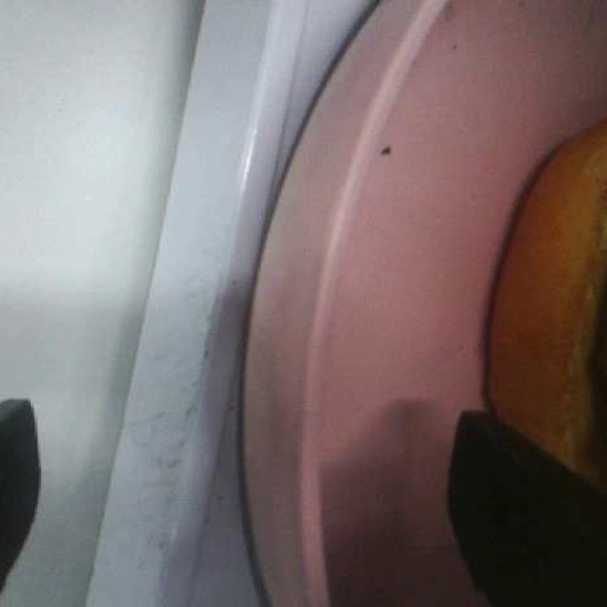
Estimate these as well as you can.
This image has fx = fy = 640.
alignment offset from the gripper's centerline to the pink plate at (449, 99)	42 millimeters to the right, 60 millimeters up
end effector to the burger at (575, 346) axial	19 millimeters
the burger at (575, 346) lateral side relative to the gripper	Right
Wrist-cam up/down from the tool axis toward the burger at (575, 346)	Up
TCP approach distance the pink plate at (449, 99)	39 millimeters
